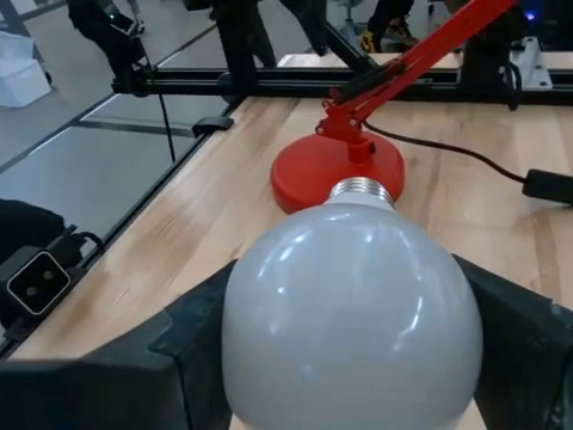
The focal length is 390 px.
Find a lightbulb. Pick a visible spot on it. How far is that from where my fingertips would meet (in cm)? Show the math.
Where the fingertips would meet: pixel (347, 281), depth ≈ 10.9 cm
Lightbulb: pixel (346, 317), depth ≈ 7.3 cm
Forward = object depth - fingertip depth = 7.3 - 10.9 = -3.6 cm
Right of the fingertips ≈ -0.4 cm
Down from the fingertips ≈ 0.0 cm
Distance = √(forward² + right² + down²) = √((-3.6)² + (-0.4)² + 0.0²) = 3.6 cm
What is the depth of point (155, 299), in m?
0.339
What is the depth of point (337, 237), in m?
0.082
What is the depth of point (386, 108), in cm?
55.5
